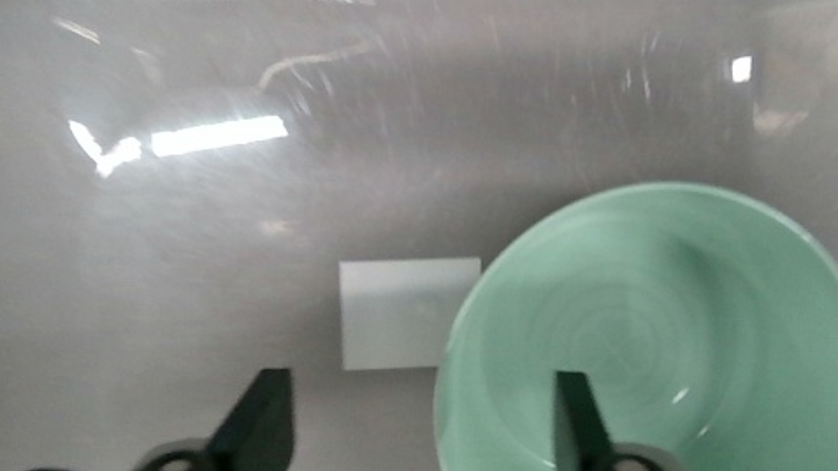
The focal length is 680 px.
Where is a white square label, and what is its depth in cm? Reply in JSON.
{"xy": [406, 311], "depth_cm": 21.9}
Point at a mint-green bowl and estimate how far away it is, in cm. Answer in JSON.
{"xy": [670, 357], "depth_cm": 22.7}
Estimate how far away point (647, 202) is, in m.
0.21
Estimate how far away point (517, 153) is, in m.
0.22
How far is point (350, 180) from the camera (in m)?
0.21
